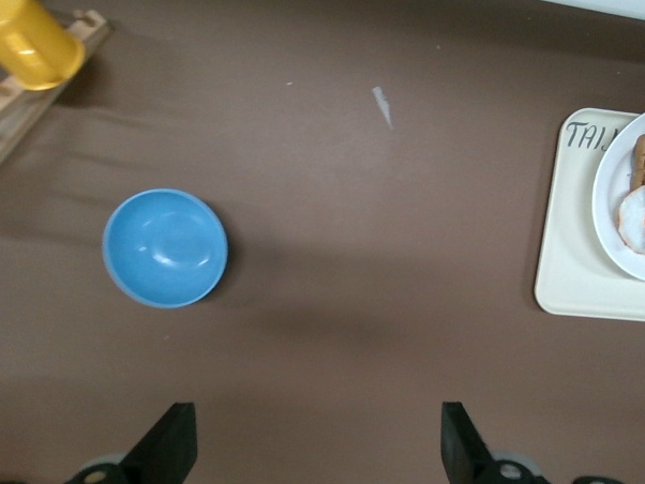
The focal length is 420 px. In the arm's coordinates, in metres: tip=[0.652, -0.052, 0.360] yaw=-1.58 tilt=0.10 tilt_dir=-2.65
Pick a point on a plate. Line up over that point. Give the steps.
Plate: at (165, 243)
Spot straight below the gripper: (324, 252)
Error right in the picture ≈ -0.193 m
Error up in the picture ≈ 0.018 m
Picture right, in the arm's axes = (cos(yaw), sin(yaw)) = (cos(-1.58), sin(-1.58)) = (-0.009, -1.000)
Picture up, in the arm's axes = (-sin(yaw), cos(yaw)) = (1.000, -0.009)
Move = error right × picture right + error up × picture up = -0.193 × (-0.009, -1.000) + 0.018 × (1.000, -0.009) = (0.020, 0.193) m
Goal = tip + move = (0.652, -0.052) + (0.020, 0.193) = (0.672, 0.141) m
Distance to move = √(0.020² + 0.193²) = 0.194 m
Lined up before moving (within 0.02 m)? 0.194 ≥ 0.02, so no
